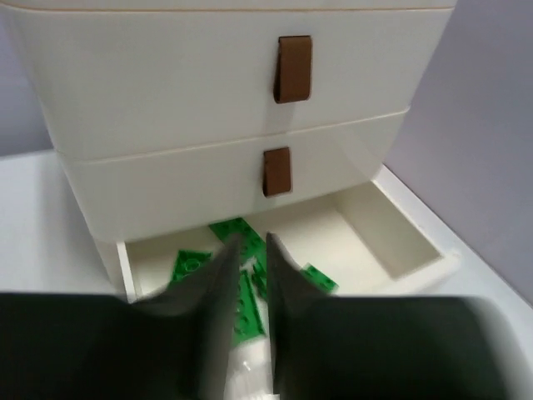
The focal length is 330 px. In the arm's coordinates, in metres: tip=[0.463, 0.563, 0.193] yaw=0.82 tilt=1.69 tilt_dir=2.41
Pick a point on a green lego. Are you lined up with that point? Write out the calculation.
Green lego: at (248, 328)
Going straight down, the gripper lands at: (235, 366)
Offset right in the image ≈ 0.007 m
Offset up in the image ≈ 0.023 m
Image right, in the arm's axes = (cos(yaw), sin(yaw)) = (cos(0.82), sin(0.82)) = (0.682, 0.731)
Image up, in the arm's axes = (-sin(yaw), cos(yaw)) = (-0.731, 0.682)
Move = offset right * image right + offset up * image up = 0.007 * (0.682, 0.731) + 0.023 * (-0.731, 0.682) = (-0.012, 0.021) m
New position = tip + move = (0.463, 0.563) + (-0.012, 0.021) = (0.451, 0.584) m
Length of the move = sqrt((-0.012)^2 + 0.021^2) = 0.024 m
Lined up (within 0.02 m)? 0.024 >= 0.02, so no
